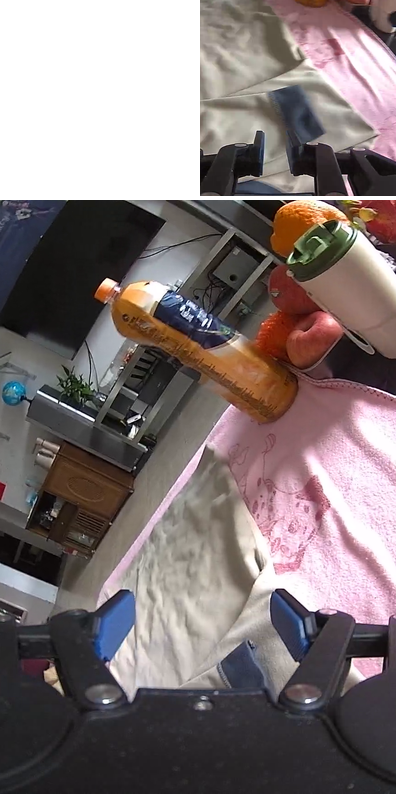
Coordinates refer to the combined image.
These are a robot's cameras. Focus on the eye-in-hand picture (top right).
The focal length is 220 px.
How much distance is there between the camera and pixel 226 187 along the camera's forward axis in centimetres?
6.7

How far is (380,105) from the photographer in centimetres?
34.2

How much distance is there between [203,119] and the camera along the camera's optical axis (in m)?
0.269

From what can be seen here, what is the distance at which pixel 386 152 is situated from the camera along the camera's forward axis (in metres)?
0.289

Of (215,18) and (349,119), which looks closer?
(349,119)

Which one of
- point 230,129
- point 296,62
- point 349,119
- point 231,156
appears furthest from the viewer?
point 296,62

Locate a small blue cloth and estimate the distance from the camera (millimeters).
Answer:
(298, 109), 300 millimeters

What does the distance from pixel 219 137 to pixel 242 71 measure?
0.125 m

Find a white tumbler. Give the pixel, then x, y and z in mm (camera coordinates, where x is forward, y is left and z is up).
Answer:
[391,3], at (453, -236, 226)

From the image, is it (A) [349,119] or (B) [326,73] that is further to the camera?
(B) [326,73]

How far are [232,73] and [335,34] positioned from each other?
245 mm

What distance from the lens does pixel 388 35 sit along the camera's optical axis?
505mm

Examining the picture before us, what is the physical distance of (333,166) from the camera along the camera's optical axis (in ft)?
0.280

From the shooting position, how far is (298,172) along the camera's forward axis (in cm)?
10.7

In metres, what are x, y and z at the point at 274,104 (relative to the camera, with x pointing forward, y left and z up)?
(0.299, 0.033, -0.009)

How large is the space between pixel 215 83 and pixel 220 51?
0.255 ft

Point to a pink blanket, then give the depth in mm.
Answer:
[364,60], 412 mm

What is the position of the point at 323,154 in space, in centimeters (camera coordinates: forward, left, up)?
(9.6, -1.2, -2.6)

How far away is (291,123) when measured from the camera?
287 mm

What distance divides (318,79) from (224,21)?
0.816ft
